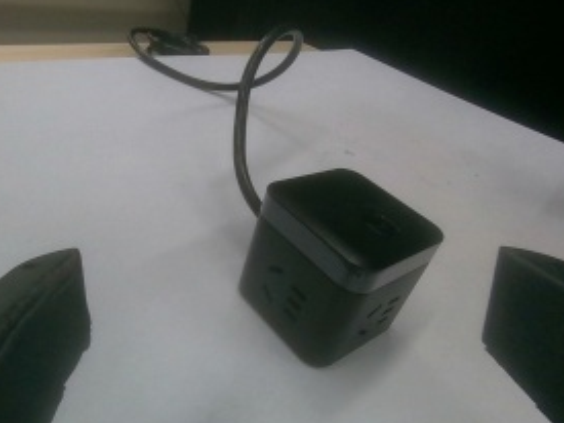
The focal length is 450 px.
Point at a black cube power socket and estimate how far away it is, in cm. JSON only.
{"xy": [345, 243], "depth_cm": 16.1}
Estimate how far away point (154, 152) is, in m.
0.296
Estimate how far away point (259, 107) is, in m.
0.401
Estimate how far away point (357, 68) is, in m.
0.589
